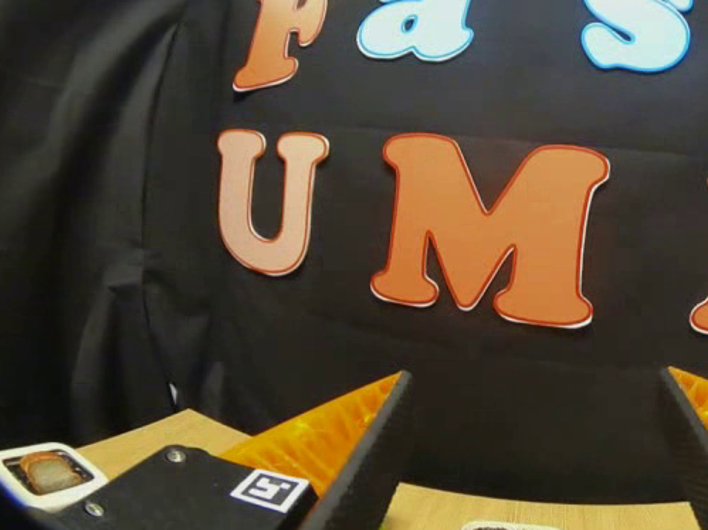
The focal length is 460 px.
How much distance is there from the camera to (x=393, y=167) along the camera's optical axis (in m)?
0.758

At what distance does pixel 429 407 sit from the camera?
77.0cm

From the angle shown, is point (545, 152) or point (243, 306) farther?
point (243, 306)

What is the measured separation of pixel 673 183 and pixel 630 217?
8.9 centimetres

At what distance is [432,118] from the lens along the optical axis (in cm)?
72.4

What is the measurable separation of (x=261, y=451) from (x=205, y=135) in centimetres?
106.3

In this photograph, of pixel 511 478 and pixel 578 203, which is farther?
pixel 511 478

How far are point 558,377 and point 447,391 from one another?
0.610ft

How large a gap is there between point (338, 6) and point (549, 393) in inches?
36.77

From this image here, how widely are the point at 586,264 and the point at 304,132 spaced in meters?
0.581

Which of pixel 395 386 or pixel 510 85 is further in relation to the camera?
pixel 510 85

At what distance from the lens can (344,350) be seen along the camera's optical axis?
33.84 inches

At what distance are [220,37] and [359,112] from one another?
54.4 centimetres

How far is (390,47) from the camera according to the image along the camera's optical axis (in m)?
0.761

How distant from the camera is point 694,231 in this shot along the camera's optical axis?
1.764ft

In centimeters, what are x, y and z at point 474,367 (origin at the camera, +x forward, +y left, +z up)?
(72.1, -18.1, -19.3)

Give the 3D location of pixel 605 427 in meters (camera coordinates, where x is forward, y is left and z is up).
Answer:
(0.629, -0.363, -0.317)

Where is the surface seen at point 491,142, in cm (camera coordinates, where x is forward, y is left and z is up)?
(66.7, -20.6, 21.6)

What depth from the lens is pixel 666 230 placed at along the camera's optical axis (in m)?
0.558

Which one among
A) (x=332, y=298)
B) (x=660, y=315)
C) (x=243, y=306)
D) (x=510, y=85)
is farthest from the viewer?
(x=243, y=306)

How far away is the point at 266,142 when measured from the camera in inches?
36.52

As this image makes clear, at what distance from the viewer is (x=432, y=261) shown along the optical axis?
745 mm

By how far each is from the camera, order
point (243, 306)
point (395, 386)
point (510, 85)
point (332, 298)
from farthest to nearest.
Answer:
point (243, 306) > point (332, 298) > point (510, 85) > point (395, 386)
